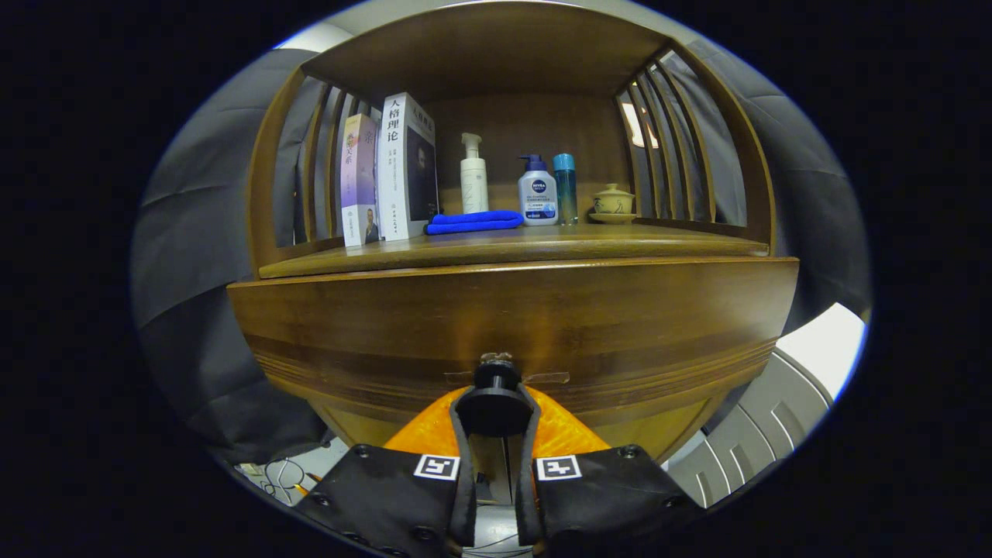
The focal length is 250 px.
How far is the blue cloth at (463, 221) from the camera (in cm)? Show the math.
Actual size ≈ 13.2 cm
Endpoints: (426, 225), (522, 217)
Size in pixels = √((522 − 426)² + (225 − 217)²) = 96 px
Depth = focal length × actual size / size in pixels = 250 × 13.2 / 96 = 34.4 cm
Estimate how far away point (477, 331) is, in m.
0.151
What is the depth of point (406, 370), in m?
0.164
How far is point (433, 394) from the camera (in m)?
0.165
